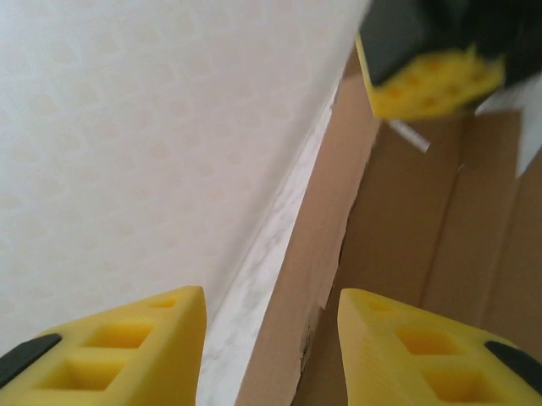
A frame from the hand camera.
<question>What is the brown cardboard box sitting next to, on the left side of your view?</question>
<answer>A pale, faintly patterned surface</answer>
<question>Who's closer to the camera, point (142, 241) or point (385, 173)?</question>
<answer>point (385, 173)</answer>
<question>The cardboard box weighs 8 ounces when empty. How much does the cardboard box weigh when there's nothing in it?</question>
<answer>8 ounces</answer>
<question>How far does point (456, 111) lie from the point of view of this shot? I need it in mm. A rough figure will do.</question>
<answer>about 149 millimetres</answer>
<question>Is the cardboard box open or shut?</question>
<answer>Open</answer>
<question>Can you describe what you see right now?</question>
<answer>My two yellow gripper fingers are in front of an open cardboard box beside a pale, faintly patterned surface, with a blurry black and yellow object at the upper right.</answer>
